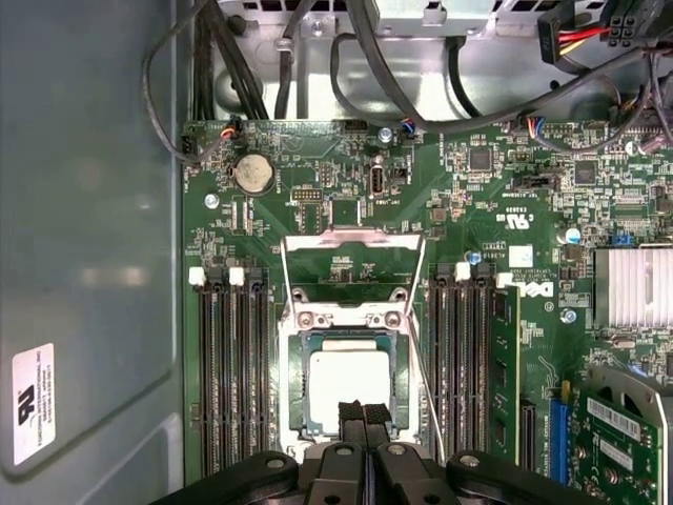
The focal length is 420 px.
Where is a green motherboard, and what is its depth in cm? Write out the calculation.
Pixel: (506, 209)
Edge pixels: (185, 301), (595, 303)
Apparent size = √((595 - 185)² + (303 - 301)²) = 410 px
Physical size ≈ 22.5 cm
Distance from the camera = focal length · physical size / apparent size = 420 · 22.5 / 410 = 23.0 cm
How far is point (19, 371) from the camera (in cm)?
11.3
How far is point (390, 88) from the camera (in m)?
0.18
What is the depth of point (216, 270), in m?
0.21
